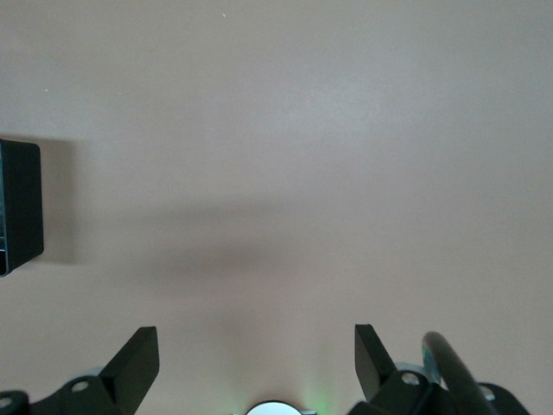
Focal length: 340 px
Prompt: Point to the box, then give the depth in metres.
Response: (17, 203), 0.577 m

Prompt: what is distance of the point at (521, 156) to the camera
Response: 0.618 m

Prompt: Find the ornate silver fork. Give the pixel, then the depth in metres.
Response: The camera can't see the ornate silver fork from here.

Prompt: How far away from the viewer does the point at (219, 239) sit?
Response: 0.664 m

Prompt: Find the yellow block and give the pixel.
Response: There isn't a yellow block in this view.

